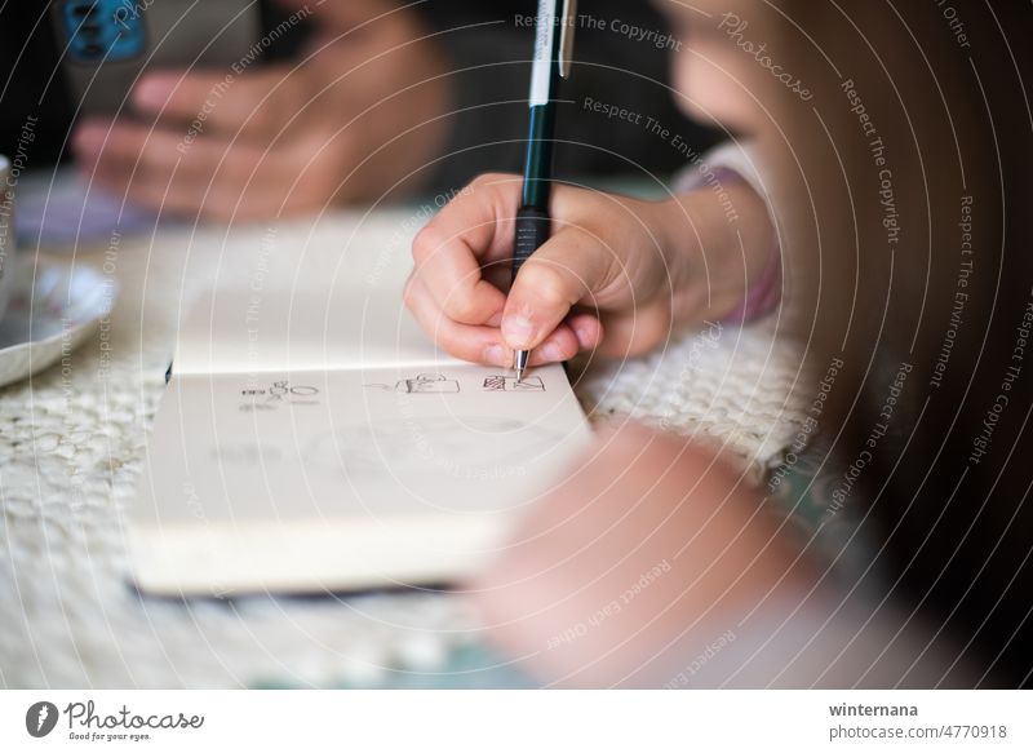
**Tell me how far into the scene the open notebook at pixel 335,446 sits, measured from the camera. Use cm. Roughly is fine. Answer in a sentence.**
Looking through the camera, the open notebook at pixel 335,446 is about 28 centimetres away.

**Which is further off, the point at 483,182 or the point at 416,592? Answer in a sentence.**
Of the point at 483,182 and the point at 416,592, the camera is farther from the point at 483,182.

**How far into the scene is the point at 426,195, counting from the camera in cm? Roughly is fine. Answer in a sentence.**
The z-distance from the camera to the point at 426,195 is 33 centimetres.

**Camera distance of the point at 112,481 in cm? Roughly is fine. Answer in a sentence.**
In camera coordinates, the point at 112,481 has a depth of 27 centimetres.

